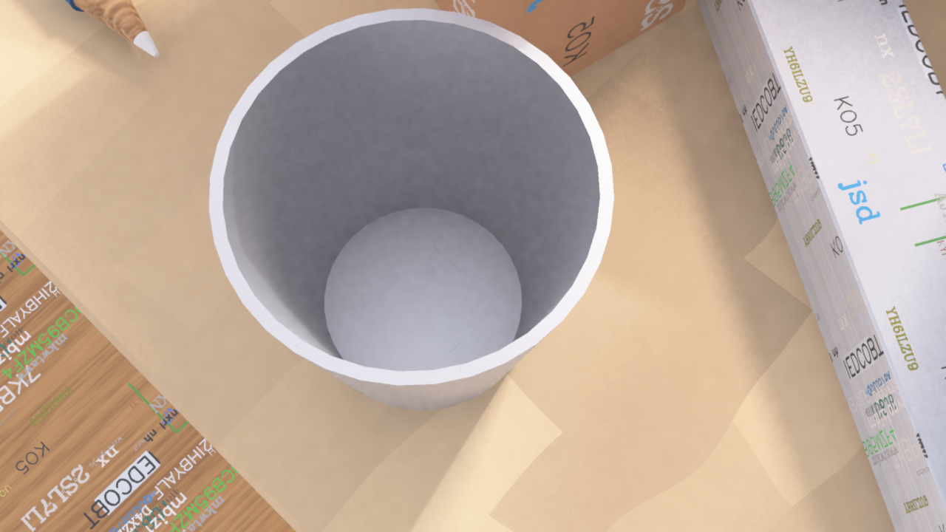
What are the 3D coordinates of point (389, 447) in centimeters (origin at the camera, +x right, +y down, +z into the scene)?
(-2.3, 5.0, 35.3)

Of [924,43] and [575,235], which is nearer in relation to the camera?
[575,235]

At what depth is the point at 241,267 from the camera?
0.909 feet

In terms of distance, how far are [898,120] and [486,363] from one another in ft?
0.479

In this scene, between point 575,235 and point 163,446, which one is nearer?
point 575,235

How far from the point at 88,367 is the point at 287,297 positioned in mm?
1004

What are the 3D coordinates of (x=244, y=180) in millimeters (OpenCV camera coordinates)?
(-52, -20, 293)

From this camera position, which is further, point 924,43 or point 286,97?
point 924,43

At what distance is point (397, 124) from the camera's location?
330mm

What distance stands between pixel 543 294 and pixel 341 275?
67 millimetres

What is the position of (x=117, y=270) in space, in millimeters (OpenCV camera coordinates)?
(-103, 1, 368)

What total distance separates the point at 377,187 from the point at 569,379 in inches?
3.01

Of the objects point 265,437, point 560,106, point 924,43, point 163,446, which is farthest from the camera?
point 163,446

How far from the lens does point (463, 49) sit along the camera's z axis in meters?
0.300

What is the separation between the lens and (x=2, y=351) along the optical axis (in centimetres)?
126.3

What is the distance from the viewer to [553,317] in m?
0.271

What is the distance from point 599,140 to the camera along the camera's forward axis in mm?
283

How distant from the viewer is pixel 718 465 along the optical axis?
13.87 inches

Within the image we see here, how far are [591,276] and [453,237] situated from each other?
10.0 cm

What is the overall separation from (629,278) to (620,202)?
0.024 meters

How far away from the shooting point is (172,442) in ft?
4.054

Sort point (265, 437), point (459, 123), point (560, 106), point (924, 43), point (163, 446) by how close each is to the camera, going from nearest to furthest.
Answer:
point (560, 106)
point (459, 123)
point (265, 437)
point (924, 43)
point (163, 446)

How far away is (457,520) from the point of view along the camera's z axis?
0.347m
